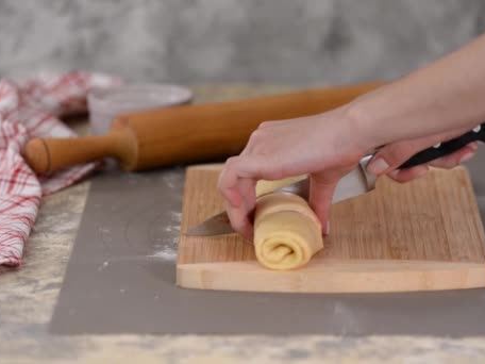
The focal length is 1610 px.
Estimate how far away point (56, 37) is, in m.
2.254
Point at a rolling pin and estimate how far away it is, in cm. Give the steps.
Location: (183, 131)
Edge pixels: (30, 163), (381, 83)
Span in pixels = √((381 - 30)² + (163 - 83)²) = 360 px
Physical span ≈ 42.7 cm
Distance = focal length · physical span / span in pixels = 1610 · 42.7 / 360 = 191.0 cm
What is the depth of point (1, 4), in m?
2.224
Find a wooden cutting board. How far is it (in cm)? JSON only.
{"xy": [355, 242], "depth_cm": 163.8}
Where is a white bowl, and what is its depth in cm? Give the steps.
Location: (131, 101)
Edge pixels: (88, 111), (189, 89)
Span in pixels = √((189 - 88)² + (111 - 89)²) = 103 px
Physical span ≈ 13.0 cm
Distance = focal length · physical span / span in pixels = 1610 · 13.0 / 103 = 203.2 cm
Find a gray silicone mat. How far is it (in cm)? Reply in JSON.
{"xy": [152, 295], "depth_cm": 156.0}
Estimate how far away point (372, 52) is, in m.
2.279
